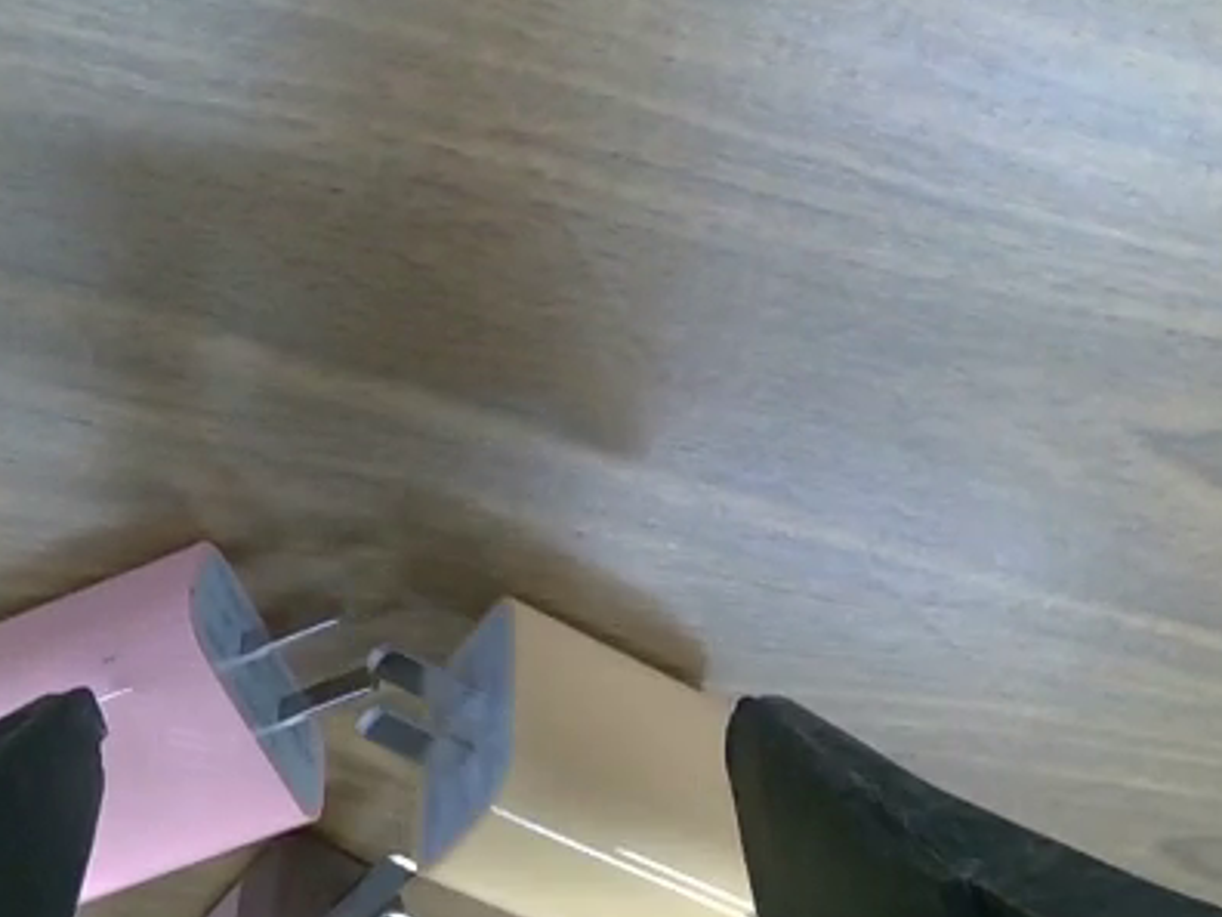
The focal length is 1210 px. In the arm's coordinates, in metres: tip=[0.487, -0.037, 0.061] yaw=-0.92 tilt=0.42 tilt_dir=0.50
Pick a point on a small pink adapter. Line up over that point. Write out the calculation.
Small pink adapter: pixel (217, 739)
Where the gripper would land: (406, 573)
Gap right in the picture ≈ -0.027 m
Gap up in the picture ≈ -0.011 m
Picture right, in the arm's axes = (cos(yaw), sin(yaw)) = (cos(-0.92), sin(-0.92)) = (0.606, -0.796)
Picture up, in the arm's axes = (-sin(yaw), cos(yaw)) = (0.796, 0.606)
Move = gap right × picture right + gap up × picture up = -0.027 × (0.606, -0.796) + (-0.011) × (0.796, 0.606) = (-0.025, 0.015) m
New position = tip + move = (0.487, -0.037) + (-0.025, 0.015) = (0.462, -0.022) m
Distance to move = √((-0.025)² + 0.015²) = 0.029 m
Lined up already (within 0.02 m)? 0.029 ≥ 0.02, so no
